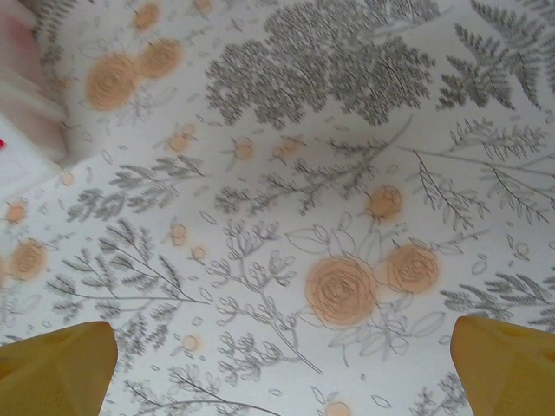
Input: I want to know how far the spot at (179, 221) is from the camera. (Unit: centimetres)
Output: ~22 centimetres
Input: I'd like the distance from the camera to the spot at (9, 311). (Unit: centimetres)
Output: ~24 centimetres
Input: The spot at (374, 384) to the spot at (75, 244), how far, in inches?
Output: ~8 inches
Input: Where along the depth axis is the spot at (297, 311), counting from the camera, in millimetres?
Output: ~196 millimetres
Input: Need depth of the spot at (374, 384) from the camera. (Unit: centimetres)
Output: ~18 centimetres
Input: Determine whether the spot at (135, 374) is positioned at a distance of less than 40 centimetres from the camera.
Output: Yes
